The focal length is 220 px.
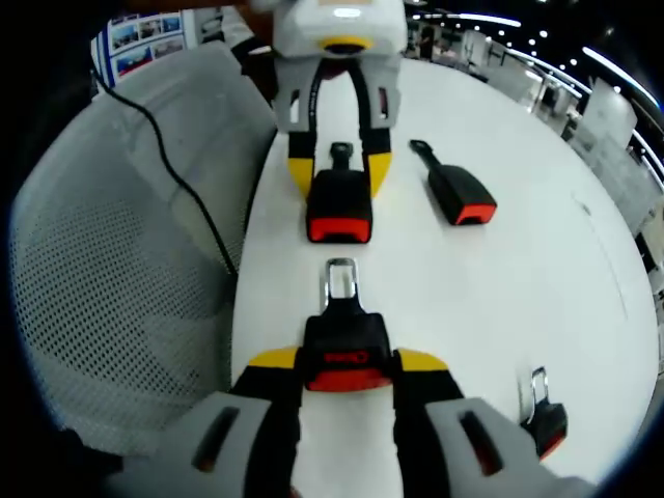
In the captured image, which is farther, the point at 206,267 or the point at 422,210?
the point at 422,210

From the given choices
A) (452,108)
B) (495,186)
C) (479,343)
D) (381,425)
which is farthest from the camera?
(452,108)

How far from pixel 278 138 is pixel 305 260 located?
8.29 inches

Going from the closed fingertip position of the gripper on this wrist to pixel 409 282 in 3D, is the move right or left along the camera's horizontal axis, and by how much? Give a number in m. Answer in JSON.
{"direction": "right", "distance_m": 0.048}

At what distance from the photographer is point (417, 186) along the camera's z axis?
8.53 inches

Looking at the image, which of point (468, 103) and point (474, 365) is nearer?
point (474, 365)

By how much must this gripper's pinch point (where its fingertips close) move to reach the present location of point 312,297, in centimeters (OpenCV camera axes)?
(-2.3, -3.2, 2.8)

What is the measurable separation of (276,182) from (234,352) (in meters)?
0.172

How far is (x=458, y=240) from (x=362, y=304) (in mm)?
107

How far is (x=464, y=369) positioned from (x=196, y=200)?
0.254m

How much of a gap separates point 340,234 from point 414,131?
0.818 feet

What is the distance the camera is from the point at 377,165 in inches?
6.64

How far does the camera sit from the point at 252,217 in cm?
19.5

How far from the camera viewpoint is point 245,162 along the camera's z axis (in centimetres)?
23.4

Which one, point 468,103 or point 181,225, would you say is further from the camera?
point 468,103

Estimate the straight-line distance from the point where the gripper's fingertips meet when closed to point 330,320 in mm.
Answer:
25

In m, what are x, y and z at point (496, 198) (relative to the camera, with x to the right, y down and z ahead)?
(0.193, -0.070, 0.214)

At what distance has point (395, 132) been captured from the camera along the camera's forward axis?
286 millimetres

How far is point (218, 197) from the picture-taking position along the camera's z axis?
19.0cm

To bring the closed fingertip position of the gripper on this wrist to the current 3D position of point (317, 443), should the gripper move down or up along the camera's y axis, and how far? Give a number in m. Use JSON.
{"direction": "down", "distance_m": 0.056}

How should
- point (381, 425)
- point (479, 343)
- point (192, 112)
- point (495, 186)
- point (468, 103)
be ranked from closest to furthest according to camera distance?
point (381, 425)
point (479, 343)
point (192, 112)
point (495, 186)
point (468, 103)

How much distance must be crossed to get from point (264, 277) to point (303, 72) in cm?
15.6

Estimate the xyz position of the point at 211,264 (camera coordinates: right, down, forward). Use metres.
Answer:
(-0.109, 0.008, 0.164)

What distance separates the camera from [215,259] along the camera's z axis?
170 mm

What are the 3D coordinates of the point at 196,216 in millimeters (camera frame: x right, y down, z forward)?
(-124, -34, 160)

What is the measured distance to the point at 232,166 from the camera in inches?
8.44

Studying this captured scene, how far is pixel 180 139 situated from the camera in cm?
14.3
